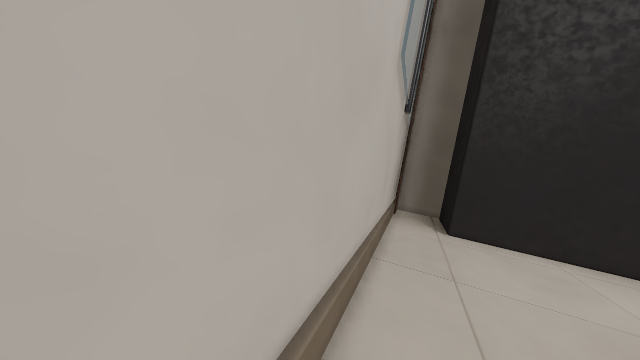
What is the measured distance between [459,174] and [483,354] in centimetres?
104.5

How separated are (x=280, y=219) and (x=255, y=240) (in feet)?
0.116

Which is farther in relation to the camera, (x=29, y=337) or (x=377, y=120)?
(x=377, y=120)

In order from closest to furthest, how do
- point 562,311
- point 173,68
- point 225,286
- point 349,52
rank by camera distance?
1. point 173,68
2. point 225,286
3. point 349,52
4. point 562,311

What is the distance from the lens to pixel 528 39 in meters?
1.190

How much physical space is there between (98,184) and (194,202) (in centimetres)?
4.3

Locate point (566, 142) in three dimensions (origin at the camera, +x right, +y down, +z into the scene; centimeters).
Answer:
(116.8, -17.8, 114.9)

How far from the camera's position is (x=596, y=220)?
1.118m

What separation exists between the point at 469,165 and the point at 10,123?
1.514 meters

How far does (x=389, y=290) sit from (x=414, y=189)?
1.411 meters

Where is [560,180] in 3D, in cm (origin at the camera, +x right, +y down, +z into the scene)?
(115.2, 0.2, 116.0)

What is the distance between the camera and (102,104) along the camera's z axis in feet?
0.266

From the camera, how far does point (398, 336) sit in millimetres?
464

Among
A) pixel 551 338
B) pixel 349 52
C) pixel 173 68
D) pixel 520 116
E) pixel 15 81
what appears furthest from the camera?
pixel 520 116

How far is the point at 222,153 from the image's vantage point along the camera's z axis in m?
0.135

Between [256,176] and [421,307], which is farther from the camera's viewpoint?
[421,307]

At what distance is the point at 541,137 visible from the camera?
1182 mm

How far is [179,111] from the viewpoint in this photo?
0.107 meters

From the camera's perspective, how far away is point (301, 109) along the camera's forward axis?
0.211 m

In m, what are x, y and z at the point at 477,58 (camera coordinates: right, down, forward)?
(0.960, -0.741, 1.478)

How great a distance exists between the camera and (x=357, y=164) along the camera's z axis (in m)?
0.455

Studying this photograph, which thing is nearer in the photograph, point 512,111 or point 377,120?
point 377,120

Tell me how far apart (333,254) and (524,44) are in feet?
4.890
